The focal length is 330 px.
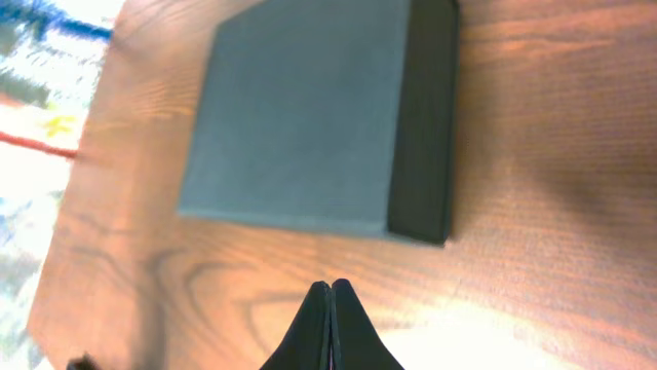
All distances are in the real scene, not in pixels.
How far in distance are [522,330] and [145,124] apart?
1.963 ft

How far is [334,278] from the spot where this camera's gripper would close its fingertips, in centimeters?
17.7

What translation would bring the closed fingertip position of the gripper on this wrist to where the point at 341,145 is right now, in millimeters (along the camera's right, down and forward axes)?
(9, -55, 85)

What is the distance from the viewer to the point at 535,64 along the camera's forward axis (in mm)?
210

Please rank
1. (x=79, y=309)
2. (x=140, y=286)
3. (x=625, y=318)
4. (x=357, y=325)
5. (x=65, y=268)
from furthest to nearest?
(x=65, y=268) > (x=79, y=309) > (x=140, y=286) > (x=625, y=318) > (x=357, y=325)

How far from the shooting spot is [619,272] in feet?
0.541

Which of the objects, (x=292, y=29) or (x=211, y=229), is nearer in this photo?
(x=292, y=29)

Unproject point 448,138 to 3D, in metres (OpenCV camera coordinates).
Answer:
(0.081, -0.030, 0.220)

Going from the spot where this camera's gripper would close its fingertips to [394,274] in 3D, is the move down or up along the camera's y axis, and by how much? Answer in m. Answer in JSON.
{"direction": "down", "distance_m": 0.030}

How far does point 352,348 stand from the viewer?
0.060 meters

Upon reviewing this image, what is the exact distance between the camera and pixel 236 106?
0.254 metres

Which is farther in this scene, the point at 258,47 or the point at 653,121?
the point at 258,47

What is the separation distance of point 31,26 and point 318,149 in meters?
0.914

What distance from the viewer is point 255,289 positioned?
320 millimetres

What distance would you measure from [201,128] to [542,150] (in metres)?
0.249

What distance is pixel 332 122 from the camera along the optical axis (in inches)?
7.40

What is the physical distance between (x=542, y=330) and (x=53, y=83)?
1.012m

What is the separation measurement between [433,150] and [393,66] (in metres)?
0.056

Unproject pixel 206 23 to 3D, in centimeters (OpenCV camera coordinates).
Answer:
(-18.3, -24.7, 51.2)

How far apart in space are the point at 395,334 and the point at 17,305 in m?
0.915

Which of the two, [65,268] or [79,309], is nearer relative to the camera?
[79,309]

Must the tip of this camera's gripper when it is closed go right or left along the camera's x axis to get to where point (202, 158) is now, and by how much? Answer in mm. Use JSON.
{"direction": "left", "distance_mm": 99}

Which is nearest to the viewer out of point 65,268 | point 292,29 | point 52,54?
point 292,29

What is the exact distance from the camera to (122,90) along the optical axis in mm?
682

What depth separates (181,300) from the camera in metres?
0.390

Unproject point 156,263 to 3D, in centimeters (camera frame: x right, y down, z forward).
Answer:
(-22.6, 10.7, 44.3)

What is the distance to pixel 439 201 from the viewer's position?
0.662ft
